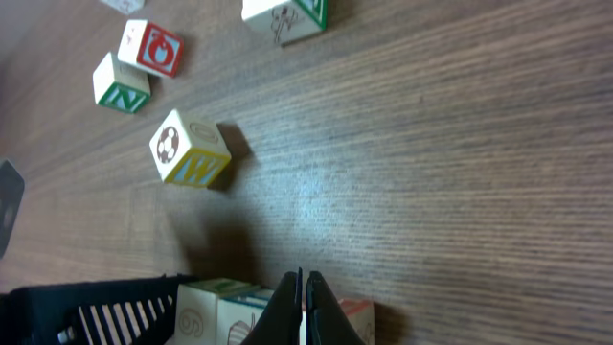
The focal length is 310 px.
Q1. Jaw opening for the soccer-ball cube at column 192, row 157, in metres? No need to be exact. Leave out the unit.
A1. 0.04

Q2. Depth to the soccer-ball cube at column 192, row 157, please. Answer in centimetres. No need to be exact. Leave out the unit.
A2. 17

